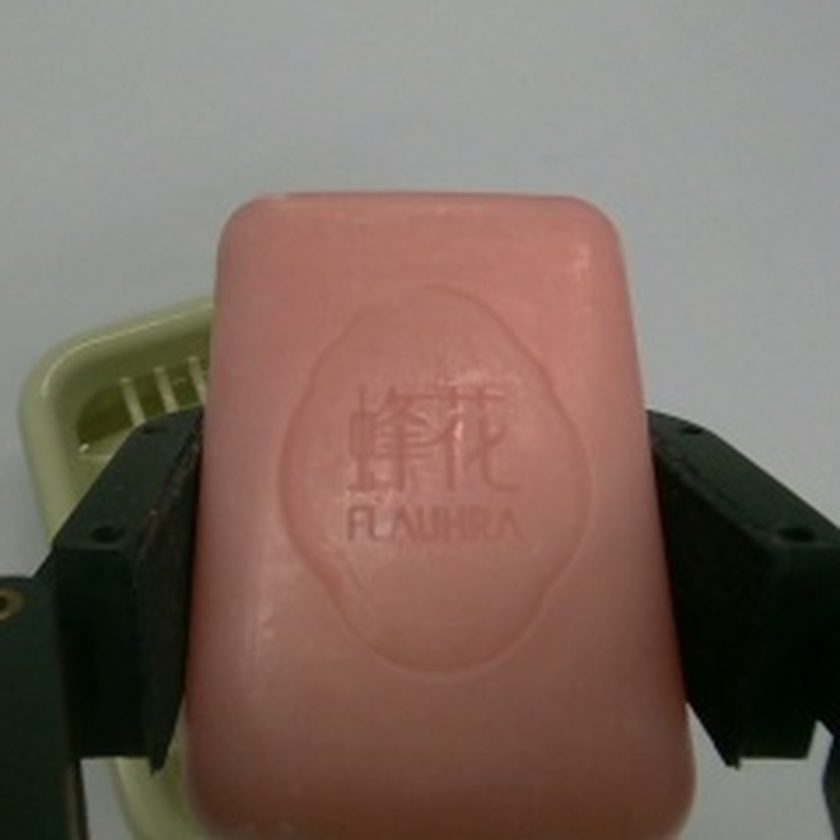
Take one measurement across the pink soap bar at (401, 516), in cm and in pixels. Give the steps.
True span: about 4.5 cm
Edge pixels: (201, 516), (656, 516)
Apparent span = 656 - 201 = 455 px
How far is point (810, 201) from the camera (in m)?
0.258
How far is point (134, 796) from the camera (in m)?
0.140
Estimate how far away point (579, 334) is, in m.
0.078
